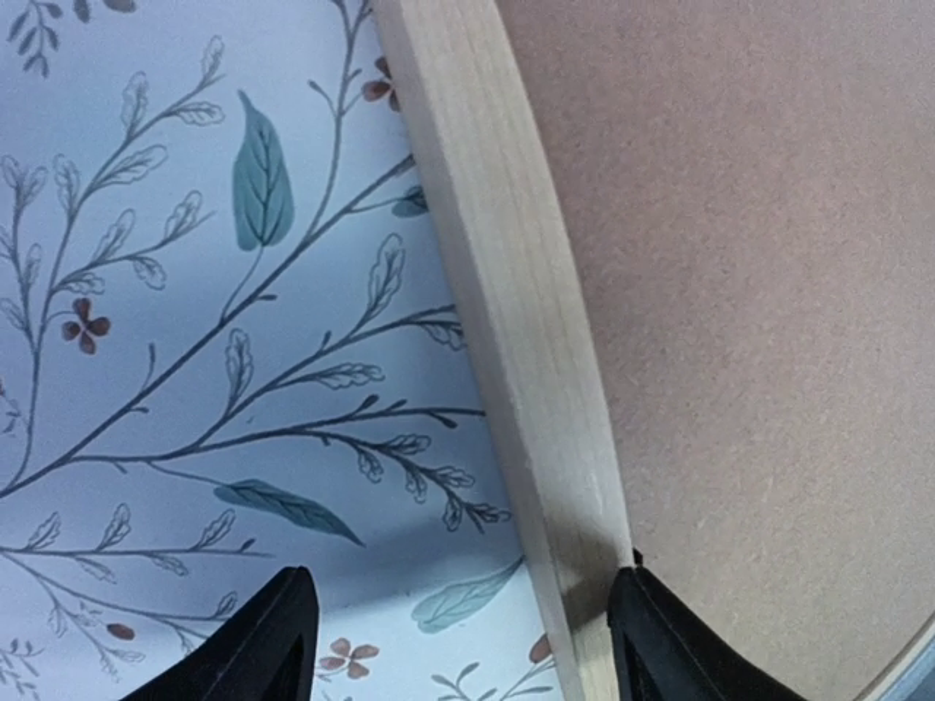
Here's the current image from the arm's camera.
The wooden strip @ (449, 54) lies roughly 11 cm from the fingertips.
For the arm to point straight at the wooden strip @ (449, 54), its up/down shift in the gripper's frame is 10 cm up.
